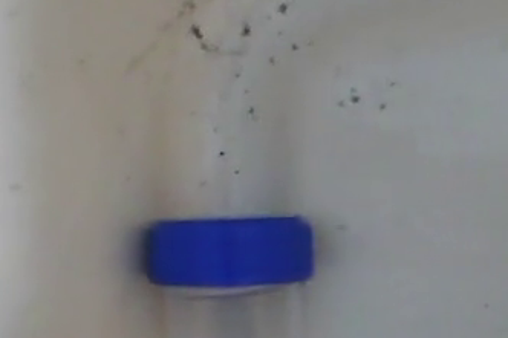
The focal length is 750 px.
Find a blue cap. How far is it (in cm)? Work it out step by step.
Position in the image: (262, 250)
Endpoints: (147, 253), (312, 253)
Size in pixels = 312 − 147 = 165 px
Real size ≈ 3.1 cm
Distance from the camera = focal length × real size / size in pixels = 750 × 3.1 / 165 = 14.1 cm
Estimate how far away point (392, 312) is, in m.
0.153
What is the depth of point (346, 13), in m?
0.150
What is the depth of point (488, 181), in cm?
14.4
